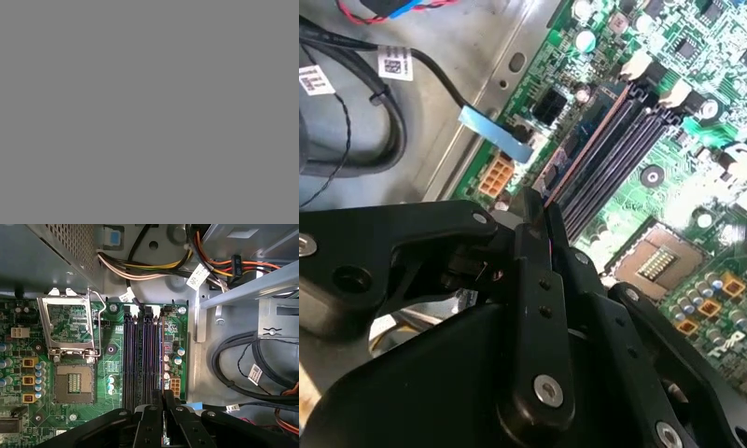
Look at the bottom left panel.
The scene depth at the CPU socket at 74,383 is 193 mm.
The real width of the CPU socket at 74,383 is roughly 41 mm.
